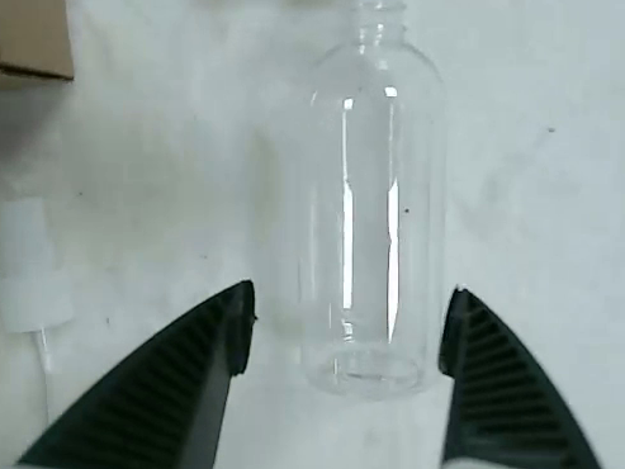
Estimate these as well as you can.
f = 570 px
point (496, 123) distance from lens (inches)	7
greater camera distance (point (610, 453), point (472, 449))	point (610, 453)
point (503, 403) distance to camera (inches)	4
range to point (51, 147) (inches)	7
camera depth of point (505, 288) (inches)	8
direct distance point (472, 449)–point (354, 261) (inches)	4
point (354, 261) z-depth (inches)	8
